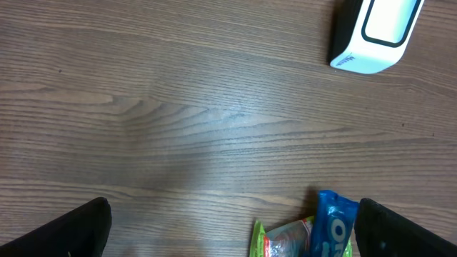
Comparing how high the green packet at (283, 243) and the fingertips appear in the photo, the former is lower.
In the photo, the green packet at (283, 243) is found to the right of the gripper.
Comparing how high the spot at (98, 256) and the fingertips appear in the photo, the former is lower.
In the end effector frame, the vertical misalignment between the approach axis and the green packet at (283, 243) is 234 millimetres down.
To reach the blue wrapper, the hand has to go right.
